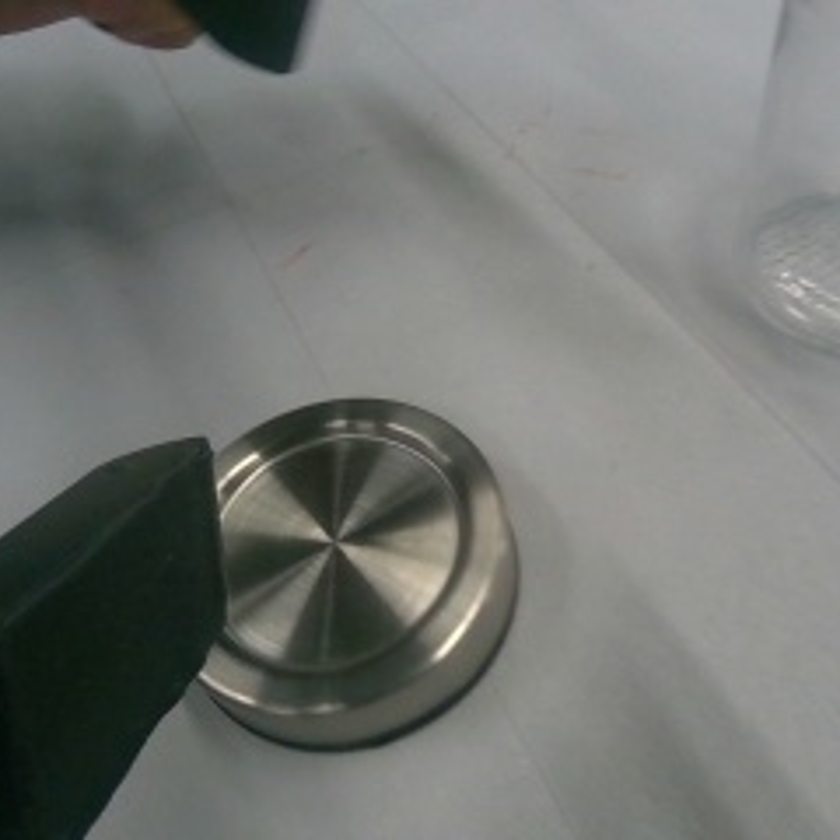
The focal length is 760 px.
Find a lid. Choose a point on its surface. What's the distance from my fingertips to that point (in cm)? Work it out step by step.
Where the fingertips would meet: pixel (579, 478), depth ≈ 11.2 cm
Lid: pixel (358, 565), depth ≈ 15.0 cm
Ahead = object depth − fingertip depth = 15.0 − 11.2 = 3.8 cm
Right of the fingertips ≈ -4.1 cm
Down from the fingertips ≈ 2.0 cm
Total distance = √(ahead² + right² + down²) = √(3.8² + (-4.1)² + 2.0²) = 5.9 cm
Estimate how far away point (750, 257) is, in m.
0.216
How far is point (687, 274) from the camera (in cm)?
22.0
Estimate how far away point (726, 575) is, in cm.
16.4
